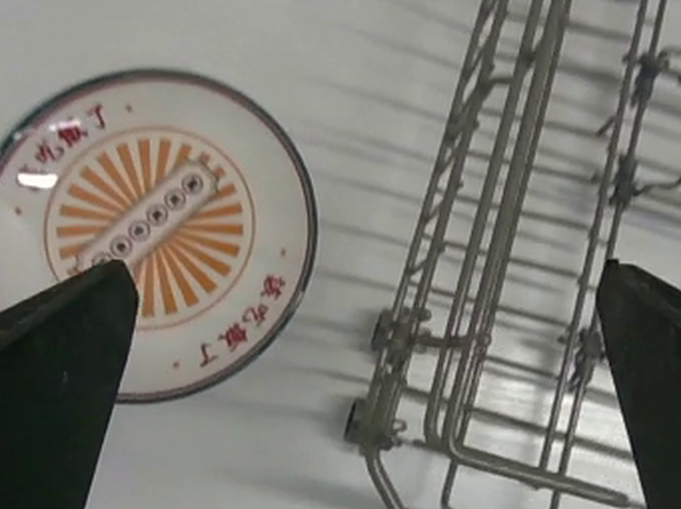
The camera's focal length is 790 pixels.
The gripper needs to line up with the rack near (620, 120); what side-to-side move does that take (metres)? Format: JSON Count left as positive. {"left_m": -0.149}
Estimate the distance between the fingertips and the plate near (158, 170). I need it in metres. Format: JSON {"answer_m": 0.355}
How far in the gripper's pointing direction does the rack lie beyond the fingertips (metres)? Format: JSON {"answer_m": 0.264}
